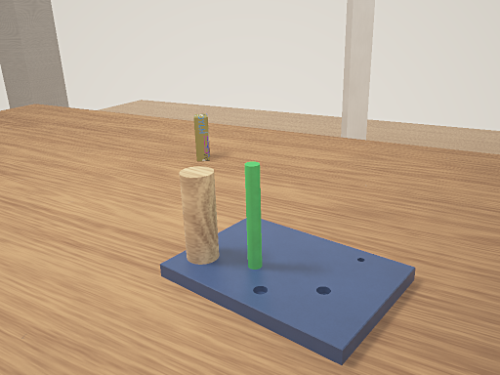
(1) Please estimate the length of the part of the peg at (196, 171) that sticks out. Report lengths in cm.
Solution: 6
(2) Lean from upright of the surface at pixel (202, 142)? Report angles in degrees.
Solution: 1
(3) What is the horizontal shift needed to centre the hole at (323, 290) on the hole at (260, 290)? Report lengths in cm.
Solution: 4
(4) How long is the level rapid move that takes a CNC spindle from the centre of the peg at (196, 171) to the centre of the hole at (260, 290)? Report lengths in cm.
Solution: 6
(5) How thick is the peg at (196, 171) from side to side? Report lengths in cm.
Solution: 2
